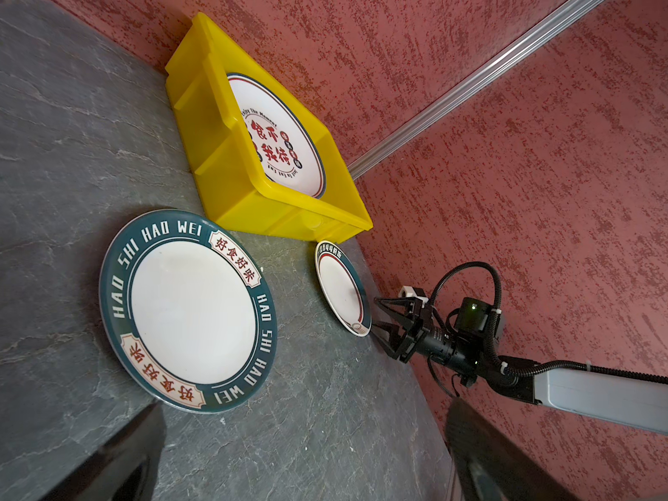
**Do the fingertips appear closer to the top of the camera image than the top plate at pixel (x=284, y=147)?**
no

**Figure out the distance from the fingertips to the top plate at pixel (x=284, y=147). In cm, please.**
41.8

